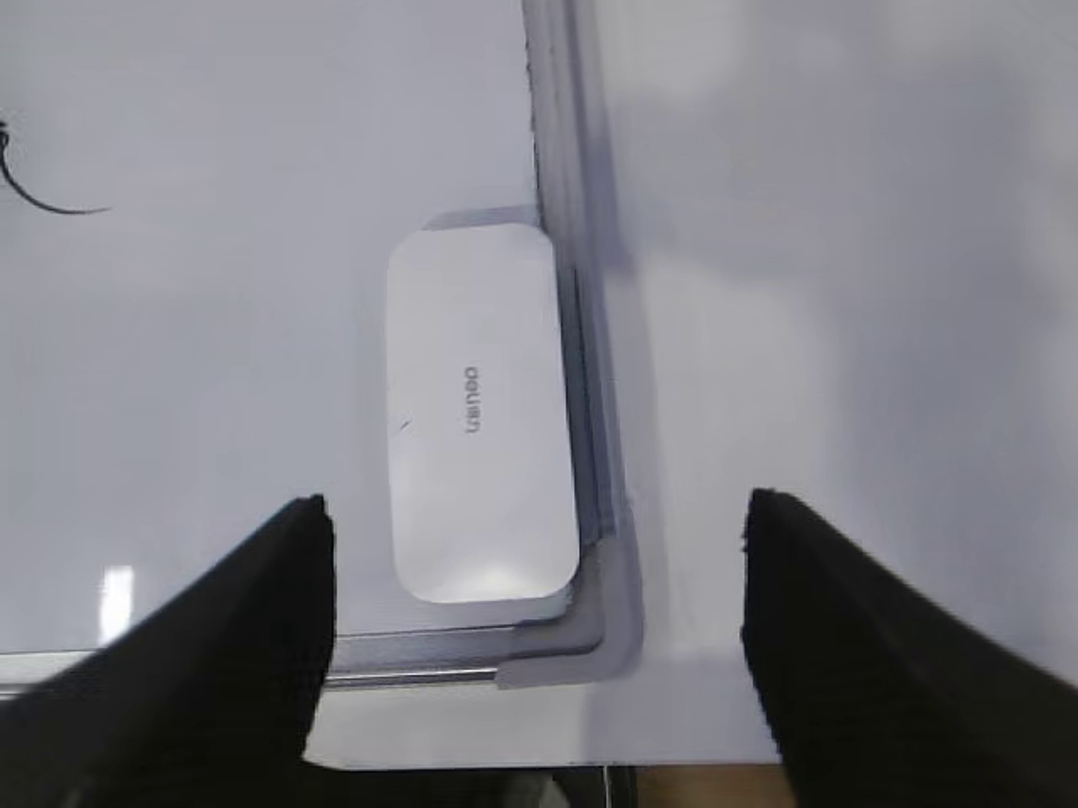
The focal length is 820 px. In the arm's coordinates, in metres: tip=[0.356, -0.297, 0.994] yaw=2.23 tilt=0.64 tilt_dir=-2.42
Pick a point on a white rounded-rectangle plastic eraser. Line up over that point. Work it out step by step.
White rounded-rectangle plastic eraser: pixel (480, 413)
Where the gripper would land: (548, 548)
Gap right in the picture ~ -0.022 m
Gap up in the picture ~ 0.044 m
Picture right, in the arm's axes = (cos(yaw), sin(yaw)) = (cos(2.23), sin(2.23)) = (-0.612, 0.790)
Picture up, in the arm's axes = (-sin(yaw), cos(yaw)) = (-0.790, -0.612)
Move = gap right * picture right + gap up * picture up = -0.022 * (-0.612, 0.790) + 0.044 * (-0.790, -0.612) = (-0.021, -0.044) m
New position = tip + move = (0.356, -0.297) + (-0.021, -0.044) = (0.335, -0.341) m
Distance to move = sqrt((-0.021)**2 + (-0.044)**2) = 0.049 m
Lined up to begin with (within 0.02 m)? 0.049 >= 0.02, so no
